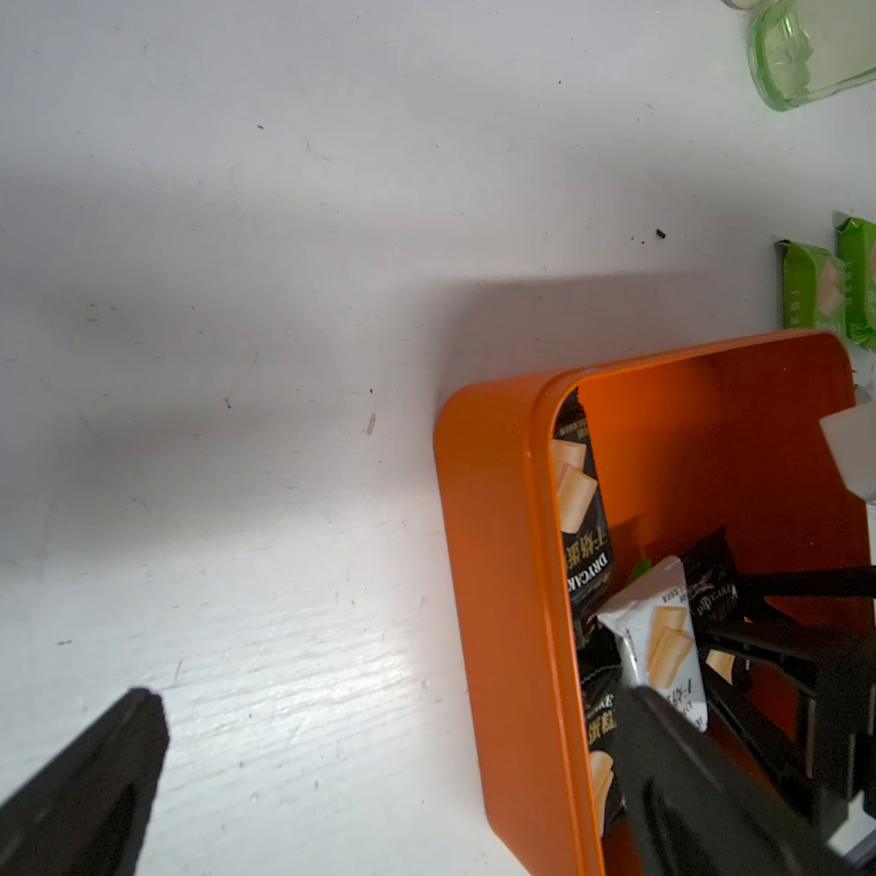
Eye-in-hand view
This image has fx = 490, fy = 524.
Prompt: Supposing the image were spun a quarter turn four times, would the green packet located at (865, 241) lie to the right or left of the white packet located at (646, 615)?
Response: Right

Prompt: Which side edge, left or right, could the green packet located at (865, 241) reach with the shorter sideways trip?
Response: Right

Prompt: After spinning the image half a turn, is the white packet located at (646, 615) on the left-hand side?
Response: Yes

